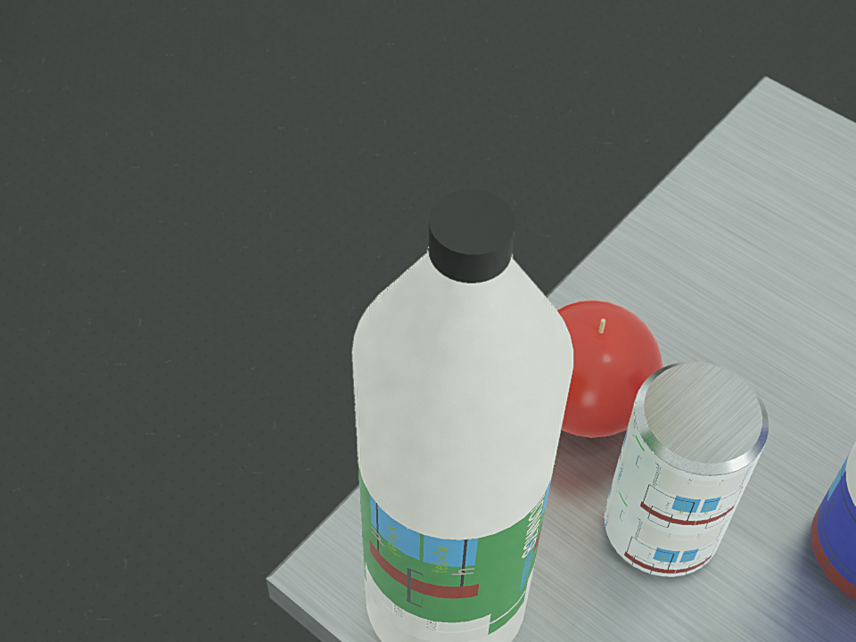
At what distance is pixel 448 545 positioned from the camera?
0.54m

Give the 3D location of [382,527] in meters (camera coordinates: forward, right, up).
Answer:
(0.553, -0.020, -0.092)

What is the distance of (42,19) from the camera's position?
2.29 m

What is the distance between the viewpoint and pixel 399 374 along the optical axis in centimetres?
46.6

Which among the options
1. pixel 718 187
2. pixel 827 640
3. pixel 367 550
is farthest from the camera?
pixel 718 187

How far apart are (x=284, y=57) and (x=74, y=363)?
2.362 ft

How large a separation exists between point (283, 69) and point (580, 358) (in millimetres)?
1633

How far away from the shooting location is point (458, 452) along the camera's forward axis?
18.60 inches

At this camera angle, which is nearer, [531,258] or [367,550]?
[367,550]

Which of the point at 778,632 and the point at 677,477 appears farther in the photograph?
the point at 778,632

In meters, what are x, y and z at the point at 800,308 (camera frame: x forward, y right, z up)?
(0.803, 0.240, 0.008)

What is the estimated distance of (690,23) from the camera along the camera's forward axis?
7.579 feet

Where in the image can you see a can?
(683,466)

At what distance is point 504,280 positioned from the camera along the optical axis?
17.43 inches

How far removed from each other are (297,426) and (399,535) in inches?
49.01

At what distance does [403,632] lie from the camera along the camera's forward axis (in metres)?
0.63

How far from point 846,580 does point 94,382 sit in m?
1.35

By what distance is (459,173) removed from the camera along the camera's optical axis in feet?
6.81
